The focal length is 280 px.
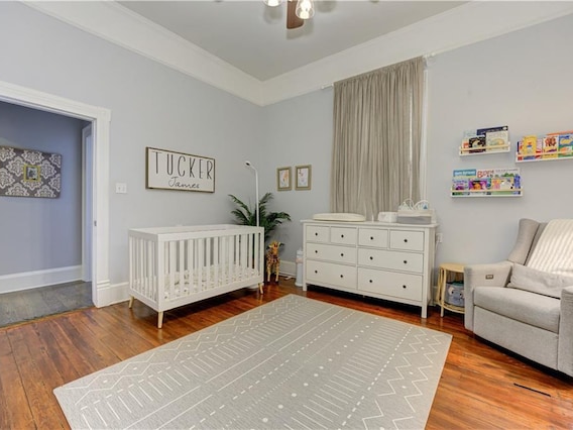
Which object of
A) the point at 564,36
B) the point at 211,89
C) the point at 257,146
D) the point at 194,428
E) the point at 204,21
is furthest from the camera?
the point at 257,146

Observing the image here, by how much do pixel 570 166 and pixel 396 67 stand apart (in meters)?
1.92

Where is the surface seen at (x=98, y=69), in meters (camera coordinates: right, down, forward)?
(-1.89, -1.46, 2.74)

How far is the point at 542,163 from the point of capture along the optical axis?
251 cm

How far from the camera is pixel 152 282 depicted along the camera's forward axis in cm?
246

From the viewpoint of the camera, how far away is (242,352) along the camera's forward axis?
1946 mm

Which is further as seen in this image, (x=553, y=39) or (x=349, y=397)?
(x=553, y=39)

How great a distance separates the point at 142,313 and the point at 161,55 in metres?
2.89

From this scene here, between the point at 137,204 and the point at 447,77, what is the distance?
3.65m

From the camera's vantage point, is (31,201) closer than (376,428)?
No

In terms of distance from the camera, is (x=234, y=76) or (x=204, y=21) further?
(x=234, y=76)

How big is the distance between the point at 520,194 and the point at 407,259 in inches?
45.7

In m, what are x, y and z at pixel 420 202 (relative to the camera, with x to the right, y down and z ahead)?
(1.42, -0.13, 2.95)

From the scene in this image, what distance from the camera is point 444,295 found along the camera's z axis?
2.73 m

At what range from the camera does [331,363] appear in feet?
6.01

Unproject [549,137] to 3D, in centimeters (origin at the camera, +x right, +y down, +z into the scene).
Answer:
(230, -67, 245)

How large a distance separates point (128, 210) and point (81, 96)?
1.18m

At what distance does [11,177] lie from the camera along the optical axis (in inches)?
128

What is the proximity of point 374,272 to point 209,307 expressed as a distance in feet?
5.86

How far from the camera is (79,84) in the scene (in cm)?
261

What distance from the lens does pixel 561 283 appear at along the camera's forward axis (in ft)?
6.43

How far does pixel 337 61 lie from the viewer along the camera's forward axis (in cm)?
372

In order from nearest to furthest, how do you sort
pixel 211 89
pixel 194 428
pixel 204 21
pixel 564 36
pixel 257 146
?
pixel 194 428 < pixel 564 36 < pixel 204 21 < pixel 211 89 < pixel 257 146
